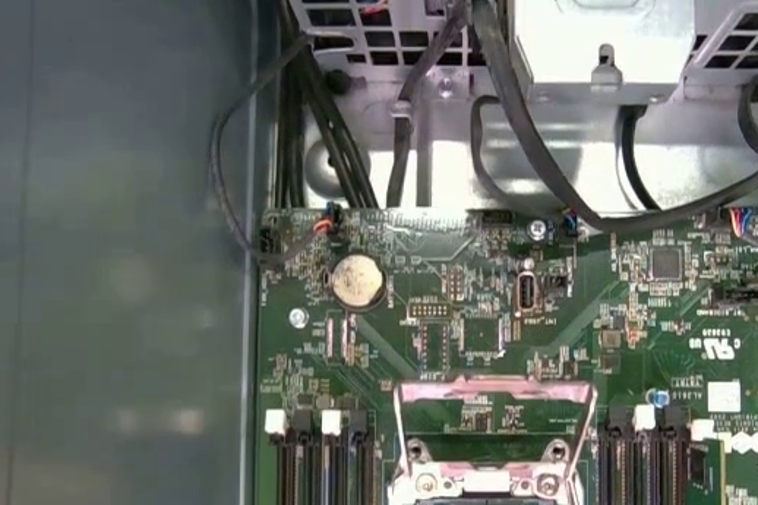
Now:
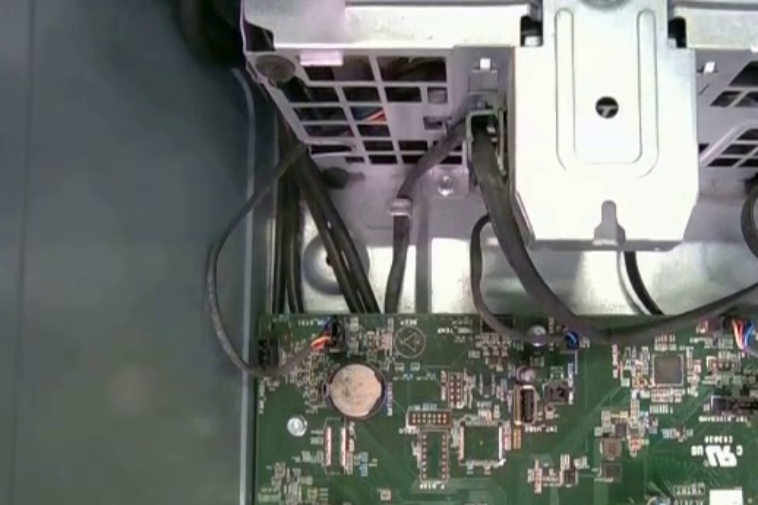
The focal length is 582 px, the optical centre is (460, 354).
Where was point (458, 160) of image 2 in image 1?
[459, 58]
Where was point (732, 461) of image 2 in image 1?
[730, 354]
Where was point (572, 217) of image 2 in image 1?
[570, 61]
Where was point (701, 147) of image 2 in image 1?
[700, 37]
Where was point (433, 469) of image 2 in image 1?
[434, 360]
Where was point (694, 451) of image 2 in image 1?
[692, 344]
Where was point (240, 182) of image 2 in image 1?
[243, 72]
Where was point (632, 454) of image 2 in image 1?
[631, 346]
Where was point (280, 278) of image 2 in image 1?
[282, 180]
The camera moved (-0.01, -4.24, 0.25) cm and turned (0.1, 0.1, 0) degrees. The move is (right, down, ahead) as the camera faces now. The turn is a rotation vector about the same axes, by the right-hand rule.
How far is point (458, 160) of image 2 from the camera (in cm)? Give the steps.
In image 1: (459, 58)
Lens distortion: small
With the camera's turn undone = (459, 58) rotated by (-0.1, -0.1, 0) degrees = (458, 59)
Parallax in y = 59 − 160 = -101 px
Pixels from centre = 59 − 354 = -295 px
Depth = (focal length × move down − pixels from centre × move ahead) / parallax = (582 × (-4.24) − (-295) × 0.25) / (-101) = (-2467.68 − (-73.75)) / (-101) = -2393.93 / (-101) = 23.7 cm
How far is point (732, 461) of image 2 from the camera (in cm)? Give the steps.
In image 1: (730, 354)
Lens distortion: small
With the camera's turn undone = (730, 354) rotated by (-0.1, -0.1, 0) degrees = (729, 355)
Parallax in y = 355 − 461 = -106 px
Pixels from centre = 355 − 354 = 1 px
Depth = (focal length × move down − pixels from centre × move ahead) / parallax = (582 × (-4.24) − 1 × 0.25) / (-106) = (-2467.68 − 0.25) / (-106) = -2467.93 / (-106) = 23.3 cm
